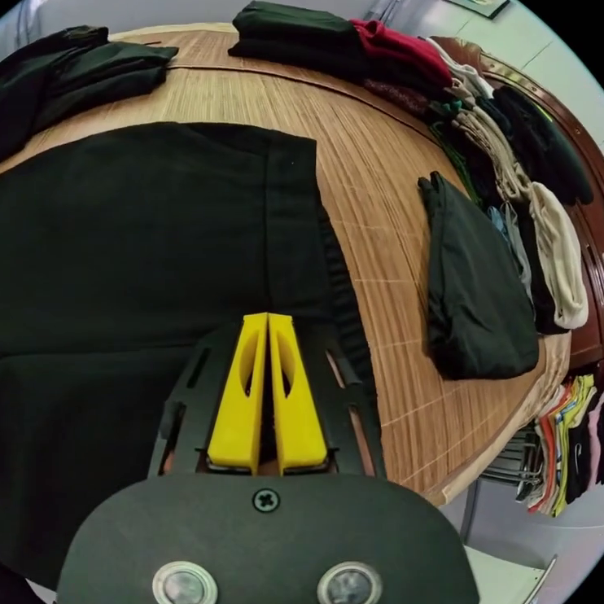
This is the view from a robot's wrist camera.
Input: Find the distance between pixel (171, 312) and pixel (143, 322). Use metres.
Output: My estimate is 0.019 m.
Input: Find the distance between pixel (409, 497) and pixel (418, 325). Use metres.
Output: My estimate is 0.188 m.
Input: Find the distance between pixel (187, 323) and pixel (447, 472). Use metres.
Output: My estimate is 0.281 m.
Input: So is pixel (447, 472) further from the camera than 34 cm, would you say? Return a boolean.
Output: False
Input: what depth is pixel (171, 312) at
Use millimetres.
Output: I'd estimate 126 mm.
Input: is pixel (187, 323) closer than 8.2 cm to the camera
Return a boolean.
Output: False
